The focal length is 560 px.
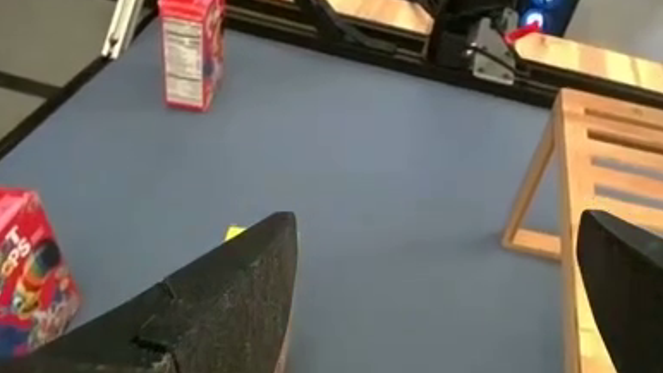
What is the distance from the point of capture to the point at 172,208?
0.51 metres

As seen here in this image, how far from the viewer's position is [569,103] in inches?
15.03

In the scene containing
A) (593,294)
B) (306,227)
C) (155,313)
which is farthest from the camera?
(306,227)

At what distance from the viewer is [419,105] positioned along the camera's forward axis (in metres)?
0.64

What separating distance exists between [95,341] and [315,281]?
1.351 ft

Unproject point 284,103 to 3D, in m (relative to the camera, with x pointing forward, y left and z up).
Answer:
(0.627, 0.050, 0.092)

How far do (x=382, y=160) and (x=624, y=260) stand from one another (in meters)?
0.49

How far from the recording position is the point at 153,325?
0.07 meters

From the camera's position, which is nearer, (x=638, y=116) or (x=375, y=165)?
(x=638, y=116)

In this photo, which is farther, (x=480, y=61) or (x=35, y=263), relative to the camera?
(x=480, y=61)

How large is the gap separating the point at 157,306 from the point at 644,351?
0.07 metres

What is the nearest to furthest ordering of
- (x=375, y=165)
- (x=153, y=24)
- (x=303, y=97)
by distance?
(x=375, y=165), (x=303, y=97), (x=153, y=24)

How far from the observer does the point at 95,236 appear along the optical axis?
0.49 metres

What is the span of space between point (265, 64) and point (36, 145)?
0.832 ft

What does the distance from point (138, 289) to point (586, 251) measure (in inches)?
16.16

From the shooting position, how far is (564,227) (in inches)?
12.30

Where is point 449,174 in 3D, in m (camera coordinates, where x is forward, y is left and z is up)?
(0.569, -0.122, 0.013)

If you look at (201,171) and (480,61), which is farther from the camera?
(480,61)

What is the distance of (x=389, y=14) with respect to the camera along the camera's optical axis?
0.78 m

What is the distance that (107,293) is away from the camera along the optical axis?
45.3 centimetres

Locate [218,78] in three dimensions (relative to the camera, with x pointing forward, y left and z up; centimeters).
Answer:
(63.3, 12.2, 12.1)

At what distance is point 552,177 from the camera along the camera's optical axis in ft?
1.89

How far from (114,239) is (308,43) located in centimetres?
34.4
